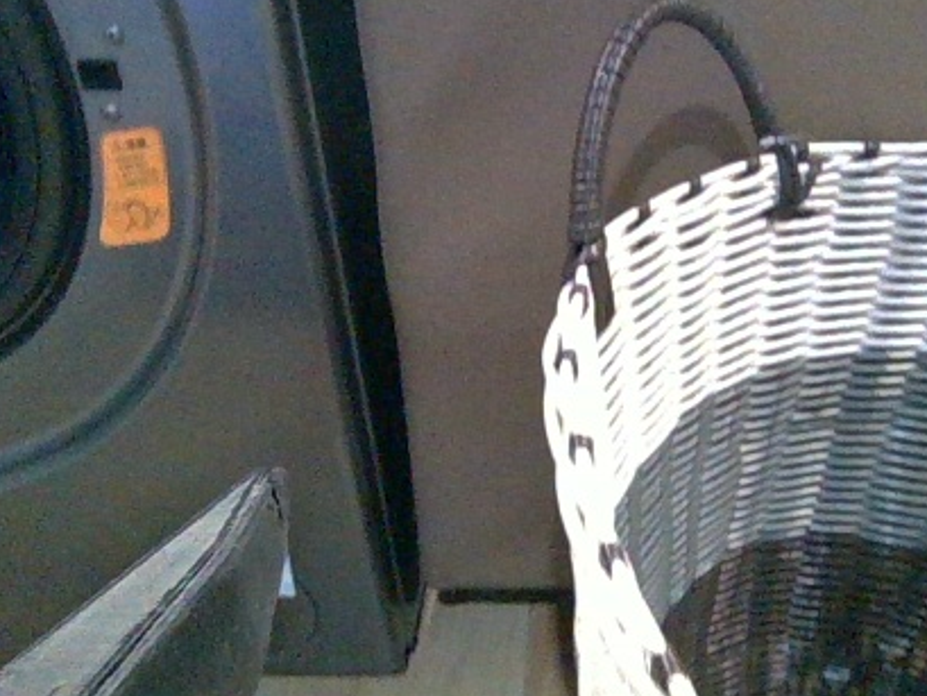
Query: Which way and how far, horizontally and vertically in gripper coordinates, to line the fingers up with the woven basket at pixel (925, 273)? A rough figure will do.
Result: right: 14 centimetres / down: 11 centimetres
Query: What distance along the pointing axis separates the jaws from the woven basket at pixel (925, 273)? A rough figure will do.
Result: 24 centimetres
